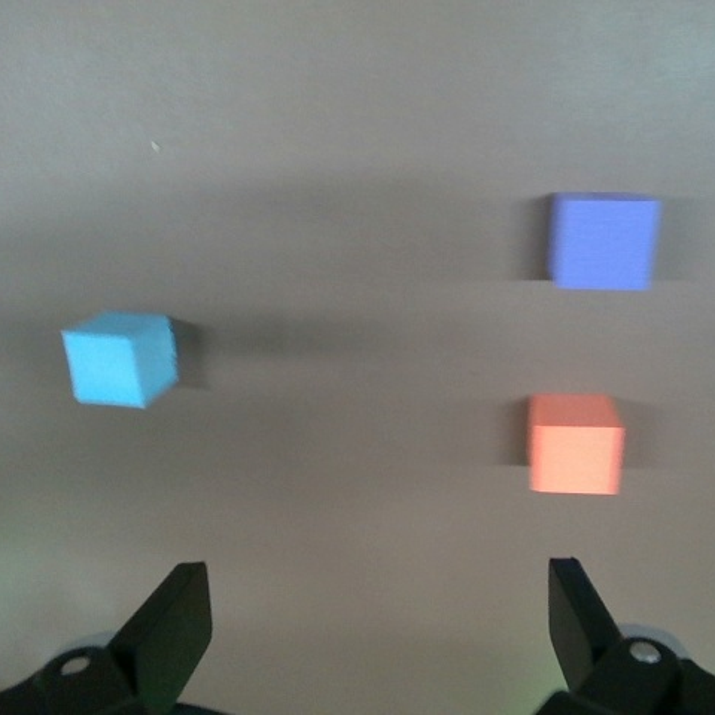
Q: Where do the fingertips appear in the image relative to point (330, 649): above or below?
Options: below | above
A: above
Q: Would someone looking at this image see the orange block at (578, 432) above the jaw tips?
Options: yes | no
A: yes
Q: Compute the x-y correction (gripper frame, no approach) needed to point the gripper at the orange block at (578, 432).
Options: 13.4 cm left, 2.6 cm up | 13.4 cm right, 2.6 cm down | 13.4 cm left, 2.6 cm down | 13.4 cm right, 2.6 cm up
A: 13.4 cm right, 2.6 cm down
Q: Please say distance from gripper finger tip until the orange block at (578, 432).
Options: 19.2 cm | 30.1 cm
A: 30.1 cm
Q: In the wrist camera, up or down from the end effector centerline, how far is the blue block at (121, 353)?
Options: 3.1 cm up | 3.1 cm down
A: 3.1 cm up
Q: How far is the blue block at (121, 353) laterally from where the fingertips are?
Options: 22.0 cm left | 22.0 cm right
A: 22.0 cm left
